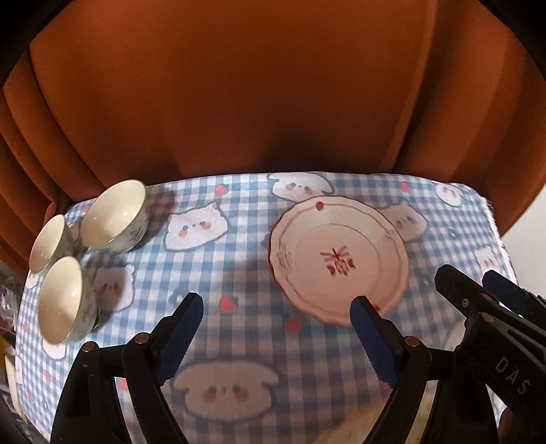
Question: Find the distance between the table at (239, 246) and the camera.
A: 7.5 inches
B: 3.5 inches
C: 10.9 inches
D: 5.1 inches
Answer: C: 10.9 inches

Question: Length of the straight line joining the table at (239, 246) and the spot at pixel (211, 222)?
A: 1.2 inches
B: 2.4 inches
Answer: B: 2.4 inches

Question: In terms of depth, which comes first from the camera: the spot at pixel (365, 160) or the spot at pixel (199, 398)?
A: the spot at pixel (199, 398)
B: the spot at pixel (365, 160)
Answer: A: the spot at pixel (199, 398)

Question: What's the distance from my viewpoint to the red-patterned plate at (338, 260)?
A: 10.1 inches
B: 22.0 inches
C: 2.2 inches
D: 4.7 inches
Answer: A: 10.1 inches

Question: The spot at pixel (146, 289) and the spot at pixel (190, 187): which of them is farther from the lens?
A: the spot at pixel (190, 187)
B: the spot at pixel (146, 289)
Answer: A: the spot at pixel (190, 187)

